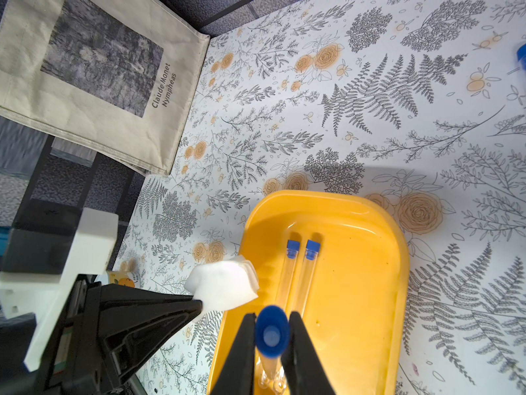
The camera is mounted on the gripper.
Would moving the gripper to the right take it toward the yellow tray at (356, 301)? True or false?
True.
Given that the yellow tray at (356, 301) won't move, must the blue cap at (271, 325) go left or right to reach it?
Right.
Does the blue cap at (271, 325) lie closer to the camera than the yellow tray at (356, 301), or farther from it?
Closer.
